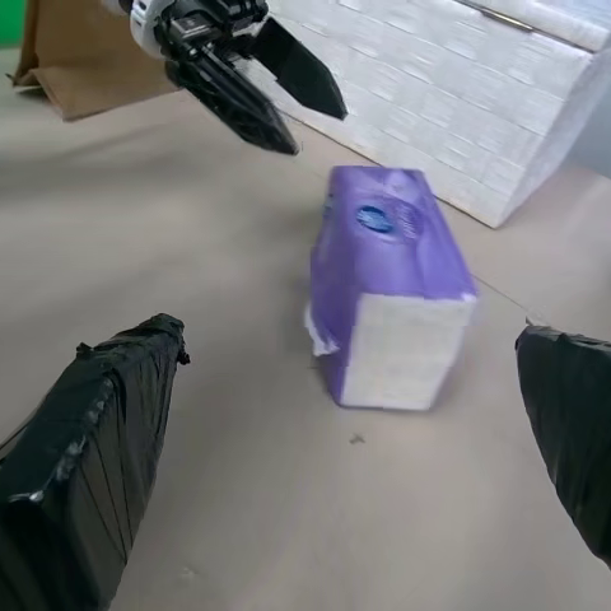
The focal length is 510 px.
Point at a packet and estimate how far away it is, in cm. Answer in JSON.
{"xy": [391, 285], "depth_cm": 23.2}
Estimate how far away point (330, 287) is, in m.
0.275
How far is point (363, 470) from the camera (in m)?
0.252
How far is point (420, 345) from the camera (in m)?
0.250
